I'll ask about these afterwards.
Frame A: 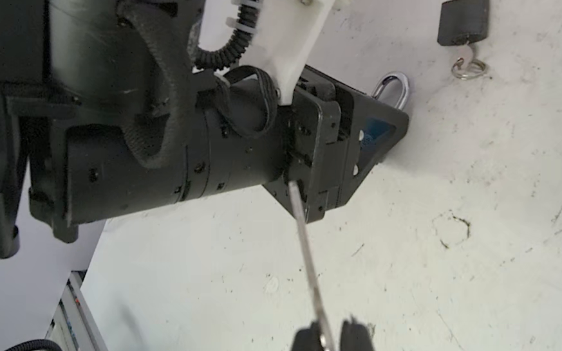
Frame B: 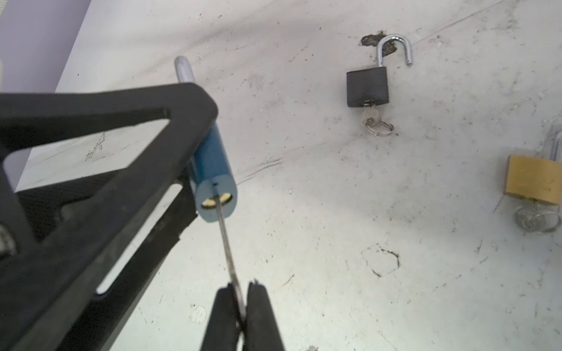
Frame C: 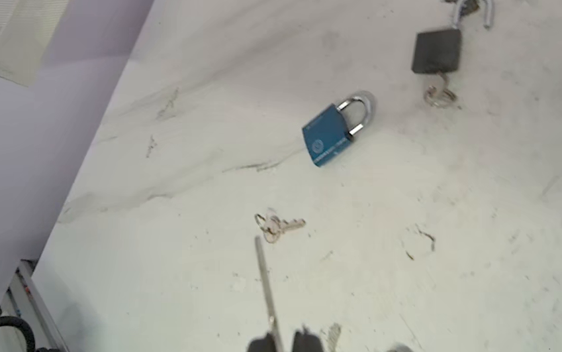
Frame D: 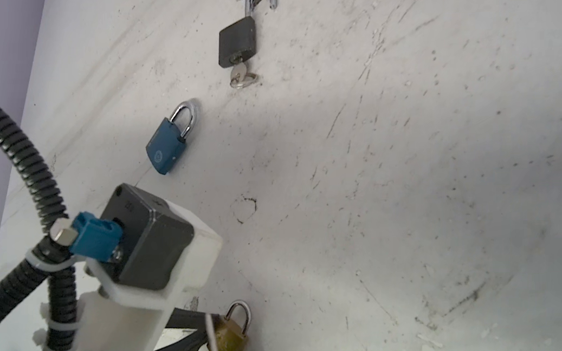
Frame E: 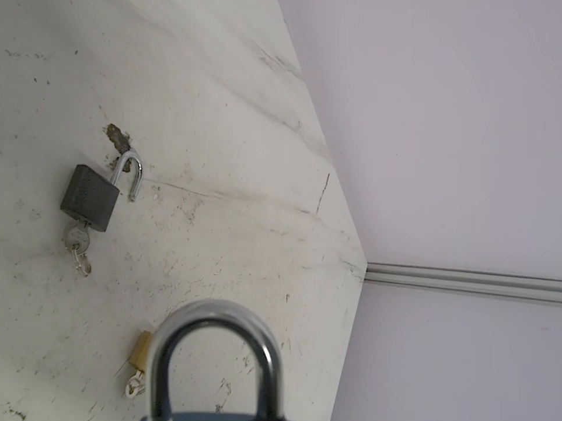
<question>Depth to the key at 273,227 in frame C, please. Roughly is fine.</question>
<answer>I'd estimate 39 centimetres.</answer>
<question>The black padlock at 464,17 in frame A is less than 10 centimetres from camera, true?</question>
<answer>no</answer>
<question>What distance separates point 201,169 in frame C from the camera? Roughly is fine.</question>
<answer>Depth: 48 centimetres.</answer>
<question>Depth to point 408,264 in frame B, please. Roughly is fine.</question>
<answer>Somewhere near 23 centimetres.</answer>
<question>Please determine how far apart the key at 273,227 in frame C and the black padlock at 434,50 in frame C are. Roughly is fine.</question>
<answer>About 19 centimetres.</answer>
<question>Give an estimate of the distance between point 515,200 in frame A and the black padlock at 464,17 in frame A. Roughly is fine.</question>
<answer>I get 11 centimetres.</answer>
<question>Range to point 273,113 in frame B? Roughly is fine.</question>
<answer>Point 273,113 in frame B sits about 29 centimetres away.</answer>
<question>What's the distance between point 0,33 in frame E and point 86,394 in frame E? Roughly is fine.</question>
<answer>Around 20 centimetres.</answer>
